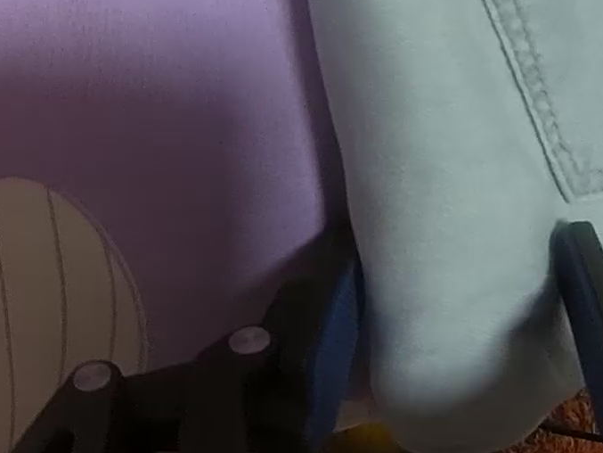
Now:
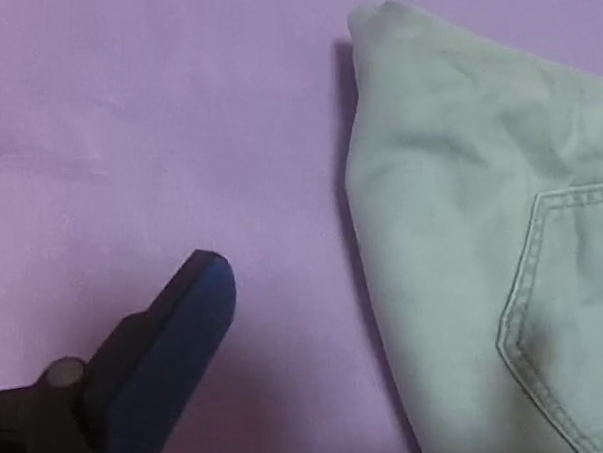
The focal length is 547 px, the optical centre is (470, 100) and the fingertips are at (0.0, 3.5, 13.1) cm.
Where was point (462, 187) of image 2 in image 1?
out of view
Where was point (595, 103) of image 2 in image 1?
out of view
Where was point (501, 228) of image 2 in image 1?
out of view
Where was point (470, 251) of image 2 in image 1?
out of view
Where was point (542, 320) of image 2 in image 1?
out of view
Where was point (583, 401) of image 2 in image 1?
[571, 96]
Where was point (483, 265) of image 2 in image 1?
out of view
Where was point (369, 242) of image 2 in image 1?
out of view
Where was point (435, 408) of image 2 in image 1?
[382, 37]
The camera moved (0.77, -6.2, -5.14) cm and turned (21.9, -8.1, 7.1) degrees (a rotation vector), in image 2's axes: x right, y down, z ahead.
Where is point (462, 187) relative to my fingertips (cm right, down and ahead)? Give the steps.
Same point in image 1: out of view, so can't triangulate
Estimated depth ≈ 17.7 cm
Right of the camera = (x - centre x) · depth / focal length = (462 - 470) · 17.7 / 547 = -0.3 cm
Down from the camera = (y - centre y) · depth / focal length = (187 - 100) · 17.7 / 547 = 2.8 cm
From the fingertips = (right, down, depth) - fingertips = (-0.3, 2.8, 17.7) - (0.0, 3.5, 13.1) = (-0.3, -0.7, 4.6) cm
Would the fingertips close on that exact spot? no
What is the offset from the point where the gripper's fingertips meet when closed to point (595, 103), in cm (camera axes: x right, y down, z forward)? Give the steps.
Same point in image 1: out of view, so can't triangulate
Estimated depth ≈ 19.9 cm
Right of the camera = (x - centre x) · depth / focal length = (595 - 470) · 19.9 / 547 = 4.5 cm
Down from the camera = (y - centre y) · depth / focal length = (103 - 100) · 19.9 / 547 = 0.1 cm
From the fingertips = (right, down, depth) - fingertips = (4.5, 0.1, 19.9) - (0.0, 3.5, 13.1) = (4.5, -3.4, 6.8) cm
Would the fingertips close on that exact spot? no
